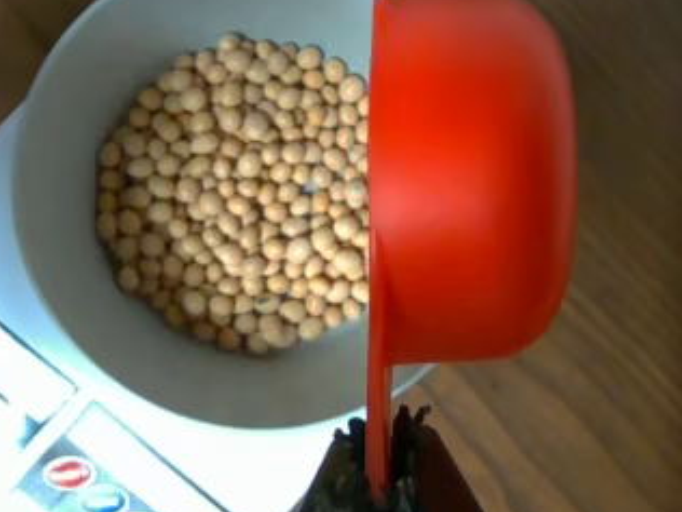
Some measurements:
> Not the pixel distance, the real one: how far is the point at (592, 63) from the point at (65, 184)?
1) 0.318 meters
2) 0.201 meters
3) 0.127 meters
2
> Not the pixel distance, the real one: how far is the point at (551, 392) from the point at (20, 415)?
1) 0.191 meters
2) 0.125 meters
1
> Not the pixel distance, the real one: how far is the point at (324, 169) from the point at (288, 20)?
1) 0.043 meters
2) 0.419 meters
3) 0.196 meters
4) 0.092 meters
1
> Tell me the depth offset from the point at (324, 169) to the point at (592, 63).
1) 0.065 meters
2) 0.202 meters
3) 0.114 meters
1
> Depth estimate for the point at (20, 415), please.
1) 0.325 meters
2) 0.226 meters
2
> What depth would a depth sensor at the camera report for the point at (501, 387)?
1) 0.271 meters
2) 0.453 meters
1
> does the point at (551, 392) exceed 0.1 meters in distance from the camera
1) No
2) Yes
2
> What depth would a depth sensor at the camera report for the point at (65, 184)?
1) 0.311 meters
2) 0.180 meters
3) 0.104 meters
2
